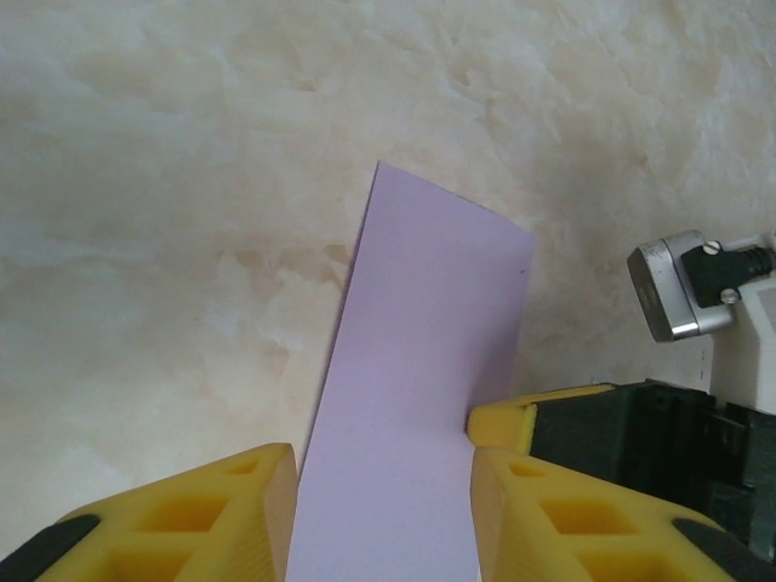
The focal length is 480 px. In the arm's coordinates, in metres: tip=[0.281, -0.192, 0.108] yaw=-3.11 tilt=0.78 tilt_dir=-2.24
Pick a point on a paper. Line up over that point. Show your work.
Paper: pixel (427, 336)
Spot straight below the gripper: (244, 413)
Gap right in the image: about 0.081 m
Gap up in the image: about 0.029 m
Image right, in the arm's axes = (cos(yaw), sin(yaw)) = (cos(-3.11), sin(-3.11)) = (-1.000, -0.032)
Image up, in the arm's axes = (-sin(yaw), cos(yaw)) = (0.032, -1.000)
Move = gap right * image right + gap up * image up = 0.081 * (-1.000, -0.032) + 0.029 * (0.032, -1.000) = (-0.080, -0.032) m
Target = tip + move = (0.281, -0.192) + (-0.080, -0.032) = (0.201, -0.224) m
Distance to move = sqrt((-0.080)^2 + (-0.032)^2) = 0.086 m
Lined up already (within 0.02 m)? 0.086 >= 0.02, so no
